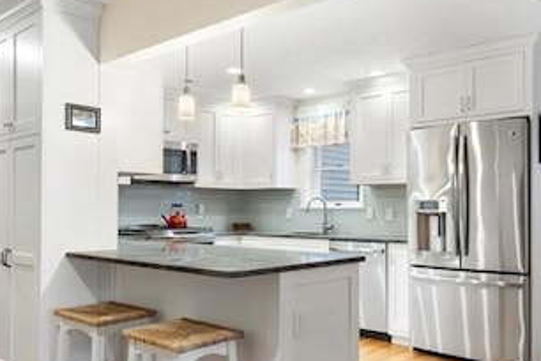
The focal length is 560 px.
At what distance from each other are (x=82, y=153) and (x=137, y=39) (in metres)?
0.73

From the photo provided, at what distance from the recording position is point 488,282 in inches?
153

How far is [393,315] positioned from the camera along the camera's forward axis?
467 cm

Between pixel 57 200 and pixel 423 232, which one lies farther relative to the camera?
pixel 423 232

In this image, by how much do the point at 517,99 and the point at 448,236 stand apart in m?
1.08

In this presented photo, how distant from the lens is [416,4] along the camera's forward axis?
10.8 feet

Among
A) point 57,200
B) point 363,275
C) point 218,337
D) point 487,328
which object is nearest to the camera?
point 218,337

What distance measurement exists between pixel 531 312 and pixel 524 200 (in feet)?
2.52

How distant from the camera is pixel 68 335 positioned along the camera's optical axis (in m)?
3.04

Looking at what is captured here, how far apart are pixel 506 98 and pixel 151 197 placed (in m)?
3.62

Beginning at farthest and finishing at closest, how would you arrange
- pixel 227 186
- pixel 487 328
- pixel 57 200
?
pixel 227 186 > pixel 487 328 > pixel 57 200

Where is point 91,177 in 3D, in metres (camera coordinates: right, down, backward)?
(-1.06, -0.01, -3.41)

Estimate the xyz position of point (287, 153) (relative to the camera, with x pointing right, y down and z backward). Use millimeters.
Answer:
(193, -291, -6205)

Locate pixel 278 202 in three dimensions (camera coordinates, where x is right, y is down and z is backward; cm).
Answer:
(10, 26, -650)

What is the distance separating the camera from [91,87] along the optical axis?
3.44 metres

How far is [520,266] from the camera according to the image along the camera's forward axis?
3.77 metres

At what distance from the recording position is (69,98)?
3.32 metres

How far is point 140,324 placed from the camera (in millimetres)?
3015

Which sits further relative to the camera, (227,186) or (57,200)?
(227,186)

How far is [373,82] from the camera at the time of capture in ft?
16.9

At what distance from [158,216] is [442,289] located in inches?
123

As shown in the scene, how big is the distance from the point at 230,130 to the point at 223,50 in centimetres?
194

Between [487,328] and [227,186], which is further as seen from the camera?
[227,186]
